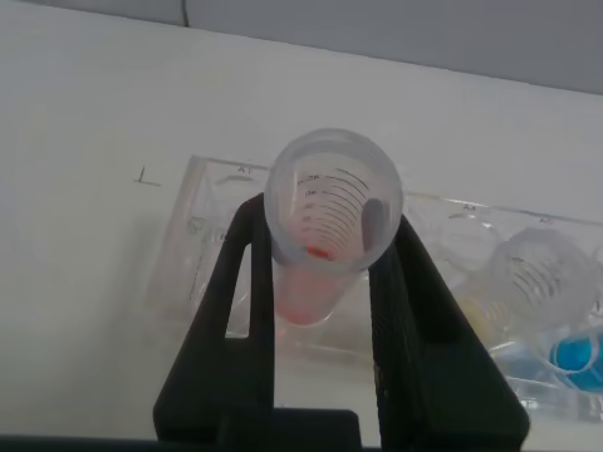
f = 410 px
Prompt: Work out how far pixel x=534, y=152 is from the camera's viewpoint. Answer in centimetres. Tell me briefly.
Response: In this image, the depth of pixel x=534, y=152 is roughly 31.5 cm.

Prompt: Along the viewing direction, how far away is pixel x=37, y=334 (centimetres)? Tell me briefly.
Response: In this image, the depth of pixel x=37, y=334 is roughly 22.1 cm.

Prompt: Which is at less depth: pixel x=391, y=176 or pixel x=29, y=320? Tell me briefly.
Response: Depth-wise, of pixel x=391, y=176 and pixel x=29, y=320, the nearer is pixel x=391, y=176.

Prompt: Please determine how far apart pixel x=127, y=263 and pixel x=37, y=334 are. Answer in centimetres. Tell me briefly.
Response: The real-world distance between pixel x=127, y=263 and pixel x=37, y=334 is approximately 6.2 cm.

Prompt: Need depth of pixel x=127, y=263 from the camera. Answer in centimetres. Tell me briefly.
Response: Along the camera's viewing axis, pixel x=127, y=263 is 24.5 cm out.

